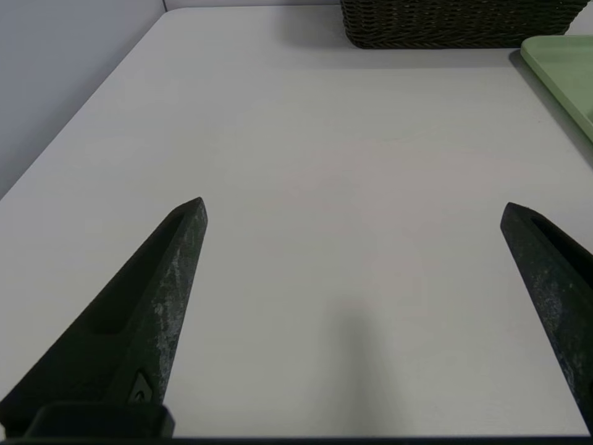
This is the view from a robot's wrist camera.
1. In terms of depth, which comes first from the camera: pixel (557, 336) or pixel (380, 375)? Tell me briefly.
Pixel (557, 336).
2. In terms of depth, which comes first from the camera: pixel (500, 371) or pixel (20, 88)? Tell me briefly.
Pixel (500, 371).
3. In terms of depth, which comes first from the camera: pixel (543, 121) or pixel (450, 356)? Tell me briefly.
Pixel (450, 356).
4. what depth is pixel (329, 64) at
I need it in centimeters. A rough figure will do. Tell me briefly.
41 centimeters from the camera.
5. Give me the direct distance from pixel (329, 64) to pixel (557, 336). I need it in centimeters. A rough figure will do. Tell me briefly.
approx 37 centimeters
